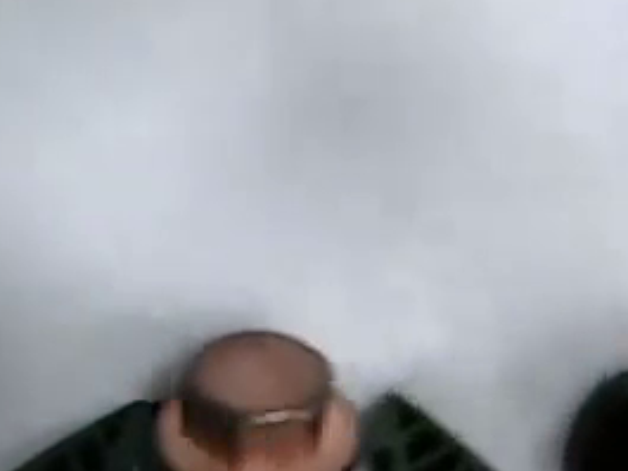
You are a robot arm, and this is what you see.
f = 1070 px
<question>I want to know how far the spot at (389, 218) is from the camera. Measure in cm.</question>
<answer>10.6 cm.</answer>
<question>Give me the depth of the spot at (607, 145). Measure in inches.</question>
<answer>4.1 in.</answer>
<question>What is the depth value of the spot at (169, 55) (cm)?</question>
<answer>9.6 cm.</answer>
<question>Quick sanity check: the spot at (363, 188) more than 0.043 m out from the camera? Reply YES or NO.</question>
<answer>YES.</answer>
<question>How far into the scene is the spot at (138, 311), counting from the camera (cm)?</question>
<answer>10.7 cm.</answer>
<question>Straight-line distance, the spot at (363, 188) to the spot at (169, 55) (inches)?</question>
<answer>0.9 in.</answer>
